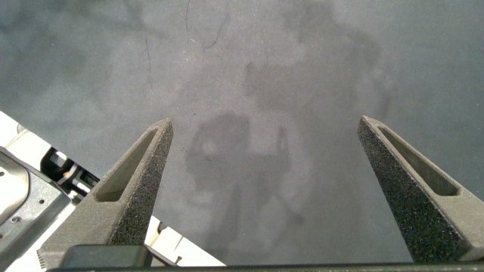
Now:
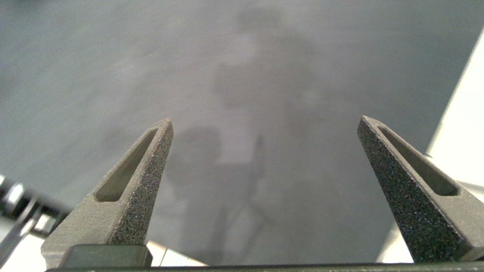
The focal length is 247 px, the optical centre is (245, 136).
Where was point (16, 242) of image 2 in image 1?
[63, 206]
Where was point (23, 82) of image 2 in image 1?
[94, 59]
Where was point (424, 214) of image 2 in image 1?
on the gripper
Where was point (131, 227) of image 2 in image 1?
on the gripper
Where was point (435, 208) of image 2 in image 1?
on the gripper
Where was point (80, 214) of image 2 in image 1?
on the gripper
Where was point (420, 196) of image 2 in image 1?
on the gripper
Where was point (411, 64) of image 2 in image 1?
out of view
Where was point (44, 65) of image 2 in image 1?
[114, 44]
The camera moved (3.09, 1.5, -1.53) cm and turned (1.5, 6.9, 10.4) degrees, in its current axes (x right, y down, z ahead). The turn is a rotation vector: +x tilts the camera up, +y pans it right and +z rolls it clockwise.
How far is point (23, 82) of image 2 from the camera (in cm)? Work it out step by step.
In image 1: (94, 59)
Lens distortion: small
With the camera's turn undone = (94, 59) rotated by (-1.5, -6.9, -10.4) degrees = (39, 93)
Parallax in x = 39 - 23 = 16 px
Pixels from centre = 39 - 245 = -206 px
Depth = (focal length * move right - pixels from centre * move ahead) / parallax = (247 * 3.09 - (-206) * (-1.53)) / 16 = (763.23 - 315.18) / 16 = 448.05 / 16 = 28.0 cm
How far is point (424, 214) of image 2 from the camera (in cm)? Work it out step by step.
In image 1: it moves with the camera, so can't triangulate
Depth: about 7.8 cm
